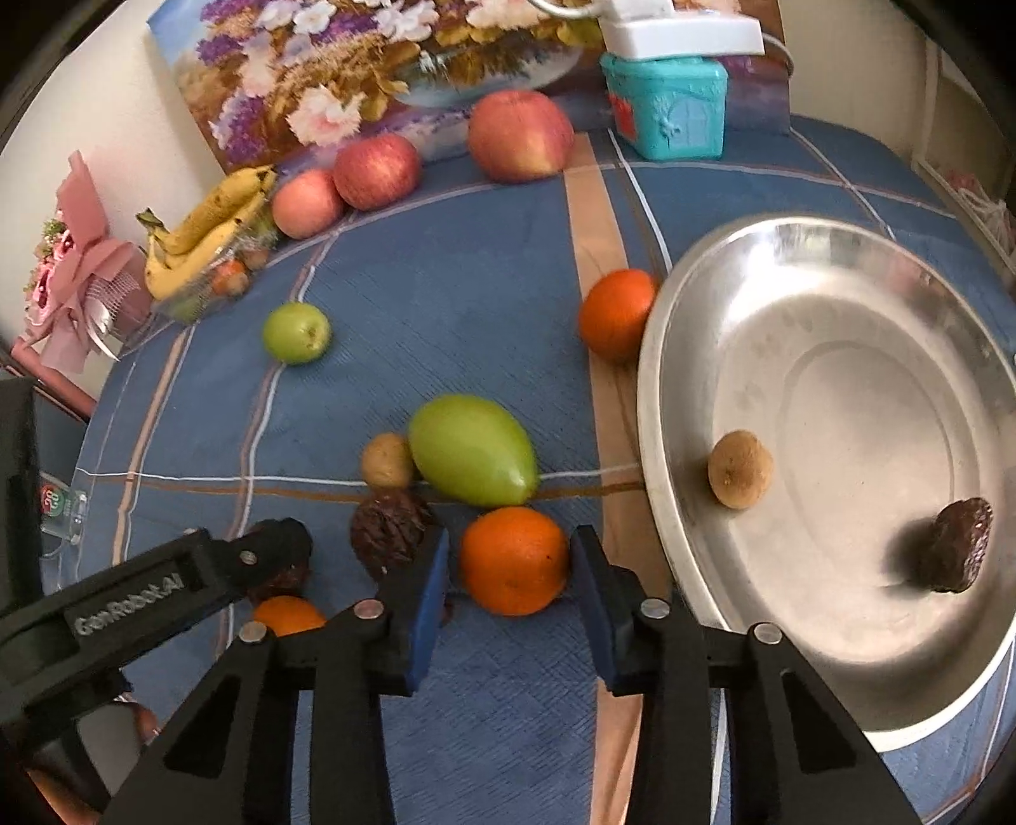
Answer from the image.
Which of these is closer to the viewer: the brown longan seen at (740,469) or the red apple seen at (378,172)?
brown longan
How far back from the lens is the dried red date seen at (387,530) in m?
0.126
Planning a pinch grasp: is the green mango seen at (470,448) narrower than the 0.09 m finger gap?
yes
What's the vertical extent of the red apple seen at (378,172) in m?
0.049
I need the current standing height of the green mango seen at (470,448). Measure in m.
0.030
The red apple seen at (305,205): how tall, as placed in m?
0.049
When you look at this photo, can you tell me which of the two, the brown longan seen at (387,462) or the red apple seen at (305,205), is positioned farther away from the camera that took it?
red apple
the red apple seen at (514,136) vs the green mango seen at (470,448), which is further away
red apple
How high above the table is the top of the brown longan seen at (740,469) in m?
0.018
